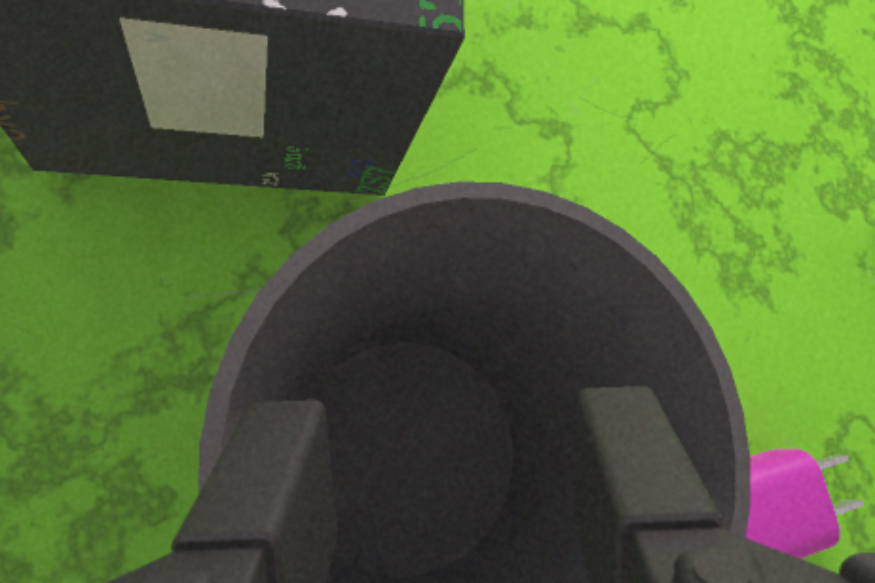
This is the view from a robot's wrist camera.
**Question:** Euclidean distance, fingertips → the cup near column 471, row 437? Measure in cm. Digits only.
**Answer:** 10.5

